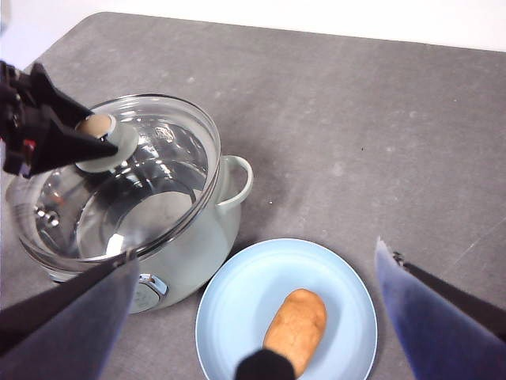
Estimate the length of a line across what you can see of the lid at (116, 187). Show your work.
Physical size ~ 23.2 cm
Opposite edges: (38, 258), (202, 110)
Size in pixels = sqrt((202 - 38)**2 + (258 - 110)**2) = 221 px
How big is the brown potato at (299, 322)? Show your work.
Physical size ~ 7.1 cm
Opposite edges: (283, 356), (314, 293)
Size in pixels = sqrt((314 - 283)**2 + (356 - 293)**2) = 70 px
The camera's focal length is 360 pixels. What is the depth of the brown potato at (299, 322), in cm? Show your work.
Distance from the camera = focal length * physical size / size in pixels = 360 * 7.1 / 70 = 36.5 cm
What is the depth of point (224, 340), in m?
0.41
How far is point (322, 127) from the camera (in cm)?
58.2
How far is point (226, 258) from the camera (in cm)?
47.3
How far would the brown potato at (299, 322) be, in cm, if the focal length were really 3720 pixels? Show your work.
Distance from the camera = focal length * physical size / size in pixels = 3720 * 7.1 / 70 = 377.3 cm
